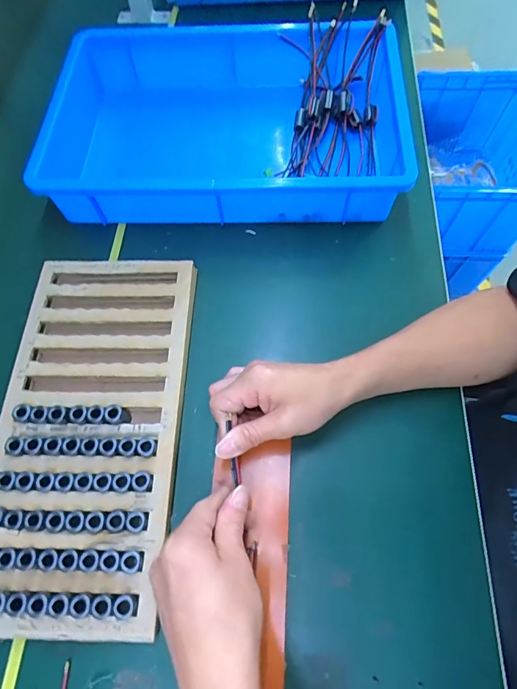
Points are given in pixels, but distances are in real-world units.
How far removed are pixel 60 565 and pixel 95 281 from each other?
0.925 feet

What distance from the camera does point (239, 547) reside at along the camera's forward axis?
11.82 inches

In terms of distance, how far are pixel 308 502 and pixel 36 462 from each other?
10.27 inches

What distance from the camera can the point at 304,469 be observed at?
42.1 cm

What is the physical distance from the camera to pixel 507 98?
1085 millimetres

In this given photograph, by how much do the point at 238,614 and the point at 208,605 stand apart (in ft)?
0.07

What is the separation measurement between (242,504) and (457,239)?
3.126 ft

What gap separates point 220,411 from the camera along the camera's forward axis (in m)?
0.36

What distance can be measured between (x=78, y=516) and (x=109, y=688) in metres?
0.14

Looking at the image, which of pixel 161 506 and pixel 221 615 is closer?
pixel 221 615

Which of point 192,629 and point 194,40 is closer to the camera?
point 192,629

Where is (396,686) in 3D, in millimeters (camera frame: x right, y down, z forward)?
(109, 270, 323)

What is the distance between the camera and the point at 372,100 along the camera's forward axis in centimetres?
54.7

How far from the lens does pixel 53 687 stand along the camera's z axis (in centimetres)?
33.1

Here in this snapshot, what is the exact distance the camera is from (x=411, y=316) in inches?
20.83

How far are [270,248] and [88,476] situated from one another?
1.067 ft

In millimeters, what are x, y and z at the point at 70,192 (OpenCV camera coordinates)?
(-209, -168, 453)

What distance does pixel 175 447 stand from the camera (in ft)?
1.28

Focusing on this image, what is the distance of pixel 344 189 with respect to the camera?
0.44m

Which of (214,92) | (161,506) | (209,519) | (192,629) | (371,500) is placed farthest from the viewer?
(214,92)

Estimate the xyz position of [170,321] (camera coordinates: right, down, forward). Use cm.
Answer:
(-9.5, -2.5, 43.7)

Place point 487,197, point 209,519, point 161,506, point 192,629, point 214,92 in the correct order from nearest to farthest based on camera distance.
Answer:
1. point 192,629
2. point 209,519
3. point 161,506
4. point 214,92
5. point 487,197

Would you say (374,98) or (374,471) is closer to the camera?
(374,471)
